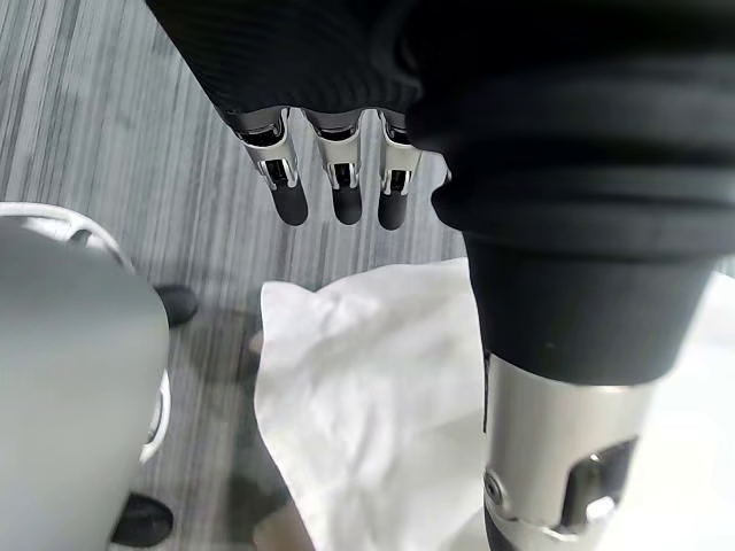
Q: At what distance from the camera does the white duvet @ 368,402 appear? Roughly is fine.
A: Around 212 millimeters.
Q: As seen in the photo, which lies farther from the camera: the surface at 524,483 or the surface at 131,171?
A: Probably the surface at 131,171.
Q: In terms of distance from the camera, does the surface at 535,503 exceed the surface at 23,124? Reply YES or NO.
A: NO
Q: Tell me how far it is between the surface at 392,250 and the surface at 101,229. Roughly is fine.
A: 463 millimeters or so.
